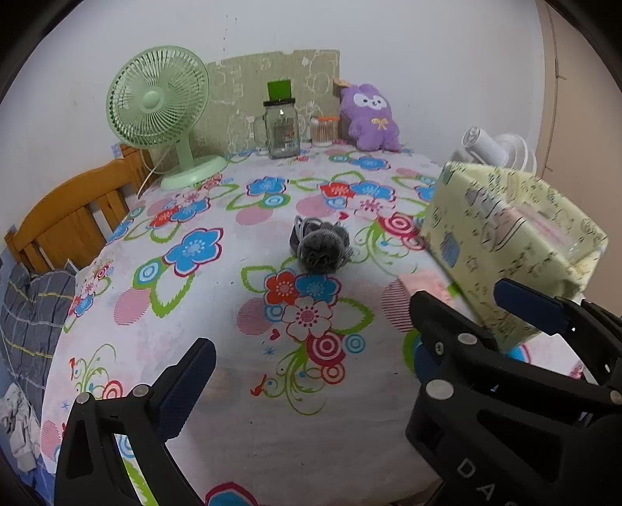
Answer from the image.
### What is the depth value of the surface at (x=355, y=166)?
Approx. 44.1 centimetres.

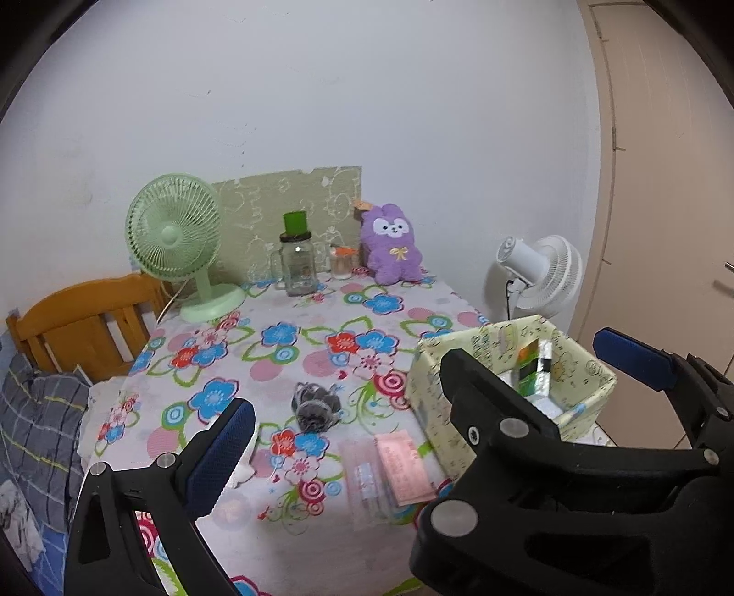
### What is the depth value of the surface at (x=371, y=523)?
Approx. 21.6 centimetres.

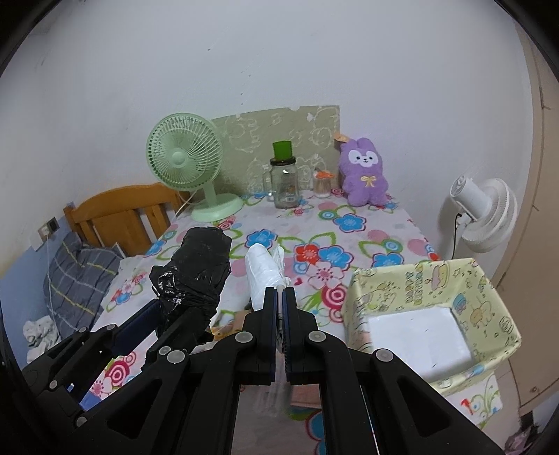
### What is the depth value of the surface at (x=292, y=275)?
Approx. 38.9 centimetres.

